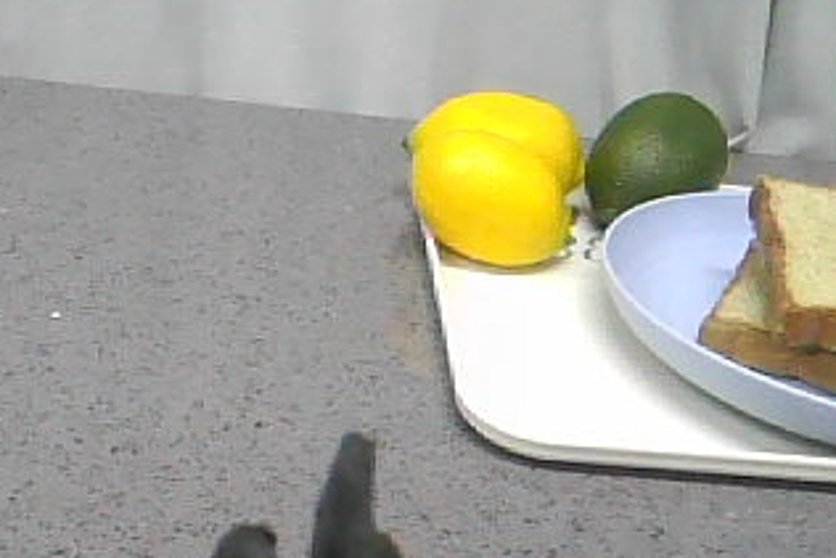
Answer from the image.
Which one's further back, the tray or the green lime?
The green lime is the more distant one.
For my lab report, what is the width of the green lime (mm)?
roughly 72 millimetres
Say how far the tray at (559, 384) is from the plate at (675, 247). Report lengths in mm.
Around 139 millimetres, point to point.
